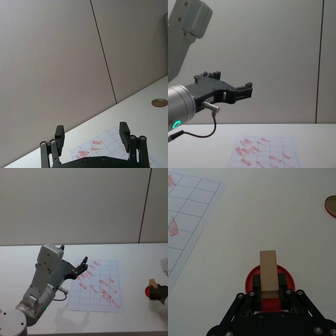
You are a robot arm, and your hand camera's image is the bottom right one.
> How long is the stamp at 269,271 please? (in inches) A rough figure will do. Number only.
2
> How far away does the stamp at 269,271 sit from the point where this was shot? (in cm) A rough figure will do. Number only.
17
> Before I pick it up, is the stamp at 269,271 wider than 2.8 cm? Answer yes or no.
No.
